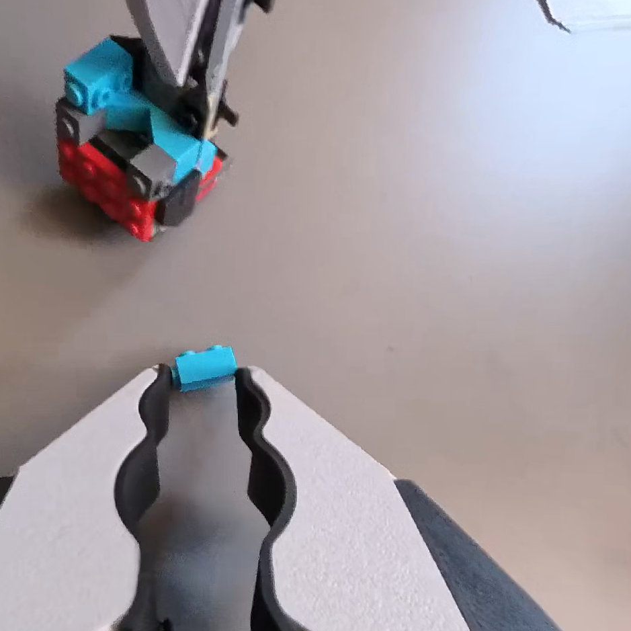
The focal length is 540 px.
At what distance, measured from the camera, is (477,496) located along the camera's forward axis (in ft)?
0.556

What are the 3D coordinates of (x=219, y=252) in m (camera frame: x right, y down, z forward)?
(-0.031, -0.019, 0.177)

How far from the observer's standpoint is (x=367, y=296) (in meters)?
0.188

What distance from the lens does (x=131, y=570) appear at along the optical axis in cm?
6.8

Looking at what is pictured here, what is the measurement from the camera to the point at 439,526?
8.8cm

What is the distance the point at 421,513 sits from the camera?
0.090 m

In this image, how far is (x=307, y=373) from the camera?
0.554ft

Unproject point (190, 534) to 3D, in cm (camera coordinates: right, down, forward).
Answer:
(-3.3, 5.9, 13.5)

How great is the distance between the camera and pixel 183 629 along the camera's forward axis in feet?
0.407

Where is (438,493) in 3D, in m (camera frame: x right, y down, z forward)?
(0.036, 0.054, 0.166)

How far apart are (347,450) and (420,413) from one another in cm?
7.6

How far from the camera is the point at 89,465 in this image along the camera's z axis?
0.291 ft

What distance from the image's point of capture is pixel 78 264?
0.521ft
